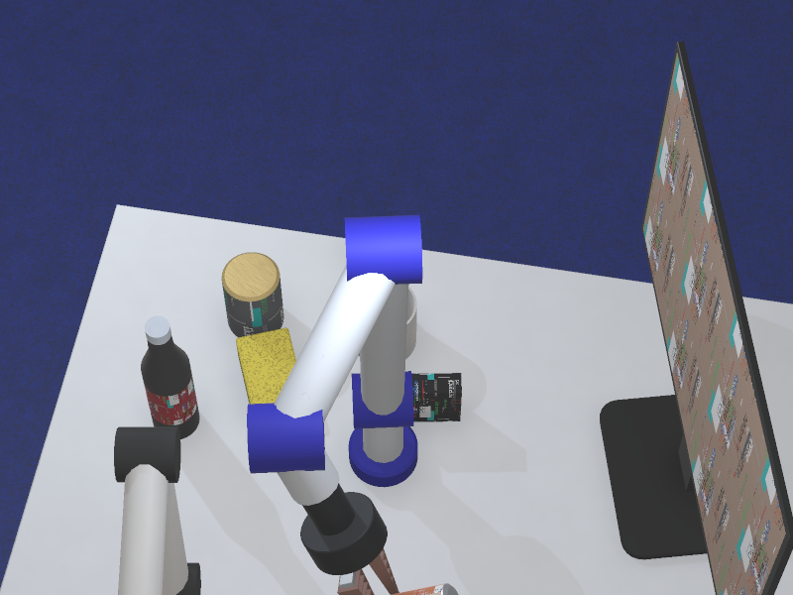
[request] Is point (657, 520) in front of point (147, 481), as seen from the camera? Answer yes or no.
[reply] no
[request] Is the sponge seen at (266, 364) in front of point (478, 197), as seen from the camera? Answer yes or no.
[reply] yes
[request] Tell me the distance from the camera to the can seen at (253, 295).
[reply] 2.46 m
[request] Are the camera and the box seen at (437, 397) less than 4 m apart? Answer yes or no.
[reply] yes
[request] Is the monitor seen at (704, 384) less than 1 m from the camera? Answer yes or no.
[reply] no
